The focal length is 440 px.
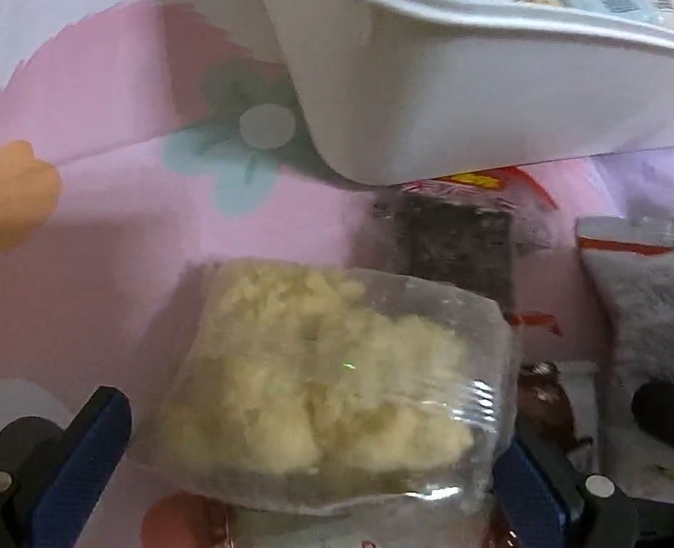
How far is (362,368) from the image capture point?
89mm

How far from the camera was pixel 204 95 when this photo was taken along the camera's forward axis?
15.7cm

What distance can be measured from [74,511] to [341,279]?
81 millimetres

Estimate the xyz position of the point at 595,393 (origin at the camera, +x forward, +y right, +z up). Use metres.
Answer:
(0.127, 0.090, -0.041)

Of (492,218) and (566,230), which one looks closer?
(492,218)

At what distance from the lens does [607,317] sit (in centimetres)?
15.2

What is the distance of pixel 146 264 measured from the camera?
0.444 feet

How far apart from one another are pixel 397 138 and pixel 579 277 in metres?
0.10

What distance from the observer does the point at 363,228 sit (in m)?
0.15

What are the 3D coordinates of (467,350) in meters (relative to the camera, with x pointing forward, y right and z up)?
(0.091, 0.029, -0.017)

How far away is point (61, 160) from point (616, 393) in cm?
22.2

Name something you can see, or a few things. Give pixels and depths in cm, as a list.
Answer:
- printed cloth [71,78]: 15.3 cm
- puffed snack pack [332,389]: 8.7 cm
- bin [474,92]: 9.6 cm

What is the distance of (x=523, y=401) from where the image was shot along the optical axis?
4.54 inches

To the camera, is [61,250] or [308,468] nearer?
[308,468]

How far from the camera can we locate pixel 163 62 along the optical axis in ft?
0.52

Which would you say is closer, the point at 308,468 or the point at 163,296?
the point at 308,468

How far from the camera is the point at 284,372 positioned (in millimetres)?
91

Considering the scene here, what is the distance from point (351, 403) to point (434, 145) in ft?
0.26
